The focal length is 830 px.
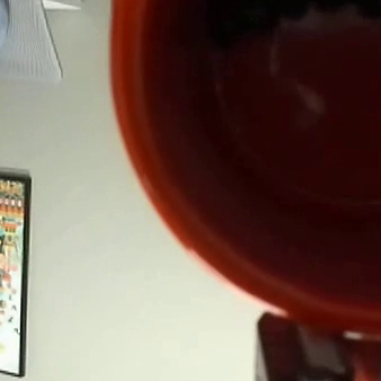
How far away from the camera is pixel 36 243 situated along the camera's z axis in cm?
237.5

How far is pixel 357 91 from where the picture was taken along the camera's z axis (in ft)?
0.601

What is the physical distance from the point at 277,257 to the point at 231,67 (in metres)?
0.054

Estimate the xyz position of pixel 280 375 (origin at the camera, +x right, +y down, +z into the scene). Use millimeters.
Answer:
(14, 29, 128)

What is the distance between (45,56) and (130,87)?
1.320 m

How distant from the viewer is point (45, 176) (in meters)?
2.339

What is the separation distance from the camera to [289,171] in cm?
18.8

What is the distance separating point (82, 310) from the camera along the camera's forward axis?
2317 millimetres

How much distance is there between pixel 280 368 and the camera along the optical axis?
13.1 centimetres

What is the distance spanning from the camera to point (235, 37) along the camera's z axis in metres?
0.183

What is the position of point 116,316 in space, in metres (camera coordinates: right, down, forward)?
(-0.204, 0.349, 2.267)

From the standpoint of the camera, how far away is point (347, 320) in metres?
0.138

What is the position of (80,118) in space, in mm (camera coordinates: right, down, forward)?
(-299, -193, 2273)

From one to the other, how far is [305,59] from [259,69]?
1.0 centimetres

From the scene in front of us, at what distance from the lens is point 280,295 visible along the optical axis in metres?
0.138
